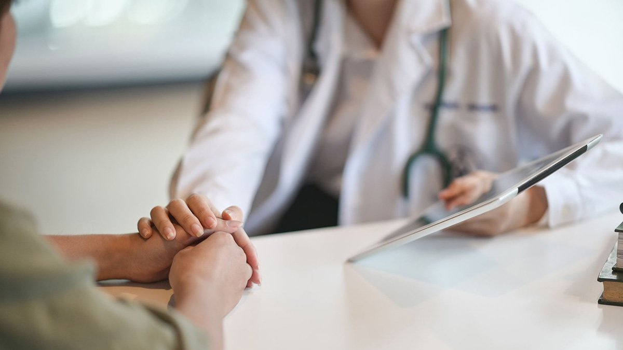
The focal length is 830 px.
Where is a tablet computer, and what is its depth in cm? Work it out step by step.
Location: (485, 201)
Endpoints: (348, 260), (600, 138)
Apparent span = √((600 − 348)² + (260 − 138)²) = 280 px
True span ≈ 22.0 cm
Depth = focal length × true span / apparent span = 830 × 22.0 / 280 = 65.2 cm
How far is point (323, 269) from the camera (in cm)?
71.1
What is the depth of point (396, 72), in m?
0.961
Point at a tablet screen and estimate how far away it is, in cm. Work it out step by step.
Location: (497, 189)
Endpoints: (381, 241), (585, 148)
Apparent span = √((585 − 381)² + (241 − 148)²) = 224 px
True span ≈ 19.2 cm
Depth = focal length × true span / apparent span = 830 × 19.2 / 224 = 71.1 cm
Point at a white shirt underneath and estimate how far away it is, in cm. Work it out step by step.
Location: (344, 108)
Endpoints: (324, 191), (362, 28)
Apparent span = √((362 − 324)² + (191 − 28)²) = 167 px
True span ≈ 21.3 cm
Depth = focal length × true span / apparent span = 830 × 21.3 / 167 = 105.9 cm
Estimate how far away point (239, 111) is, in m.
0.999
